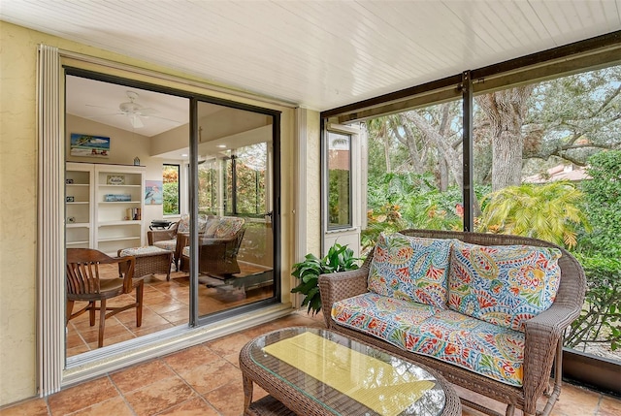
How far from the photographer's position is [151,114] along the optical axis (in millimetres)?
5340

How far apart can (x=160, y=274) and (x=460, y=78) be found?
15.7 feet

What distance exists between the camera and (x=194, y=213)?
310 centimetres

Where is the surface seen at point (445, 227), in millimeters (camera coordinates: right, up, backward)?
(1555, -223, -3746)

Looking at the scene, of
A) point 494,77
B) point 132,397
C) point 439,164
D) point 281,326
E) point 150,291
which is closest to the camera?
point 132,397

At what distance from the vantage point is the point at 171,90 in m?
2.84

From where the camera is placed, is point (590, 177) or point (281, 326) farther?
point (281, 326)

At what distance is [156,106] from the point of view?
194 inches

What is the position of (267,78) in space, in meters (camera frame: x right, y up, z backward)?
(-0.39, 1.18, -2.97)

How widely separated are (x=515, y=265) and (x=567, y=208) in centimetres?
88

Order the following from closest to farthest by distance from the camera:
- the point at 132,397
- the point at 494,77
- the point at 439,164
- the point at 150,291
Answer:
the point at 132,397, the point at 494,77, the point at 150,291, the point at 439,164

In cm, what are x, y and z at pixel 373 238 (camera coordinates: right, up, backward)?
(92, -44, -479)

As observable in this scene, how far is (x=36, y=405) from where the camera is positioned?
2049mm

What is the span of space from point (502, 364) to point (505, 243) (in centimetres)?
97

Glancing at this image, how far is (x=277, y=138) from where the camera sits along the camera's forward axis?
147 inches

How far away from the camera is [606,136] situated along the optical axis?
2.32m

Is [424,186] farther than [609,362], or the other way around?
[424,186]

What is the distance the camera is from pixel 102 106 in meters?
5.29

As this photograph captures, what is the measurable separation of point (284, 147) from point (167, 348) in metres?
2.32

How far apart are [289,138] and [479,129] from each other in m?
2.37

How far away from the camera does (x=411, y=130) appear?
6.16 m

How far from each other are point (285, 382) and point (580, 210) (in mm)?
2438

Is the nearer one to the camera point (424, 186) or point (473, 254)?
point (473, 254)
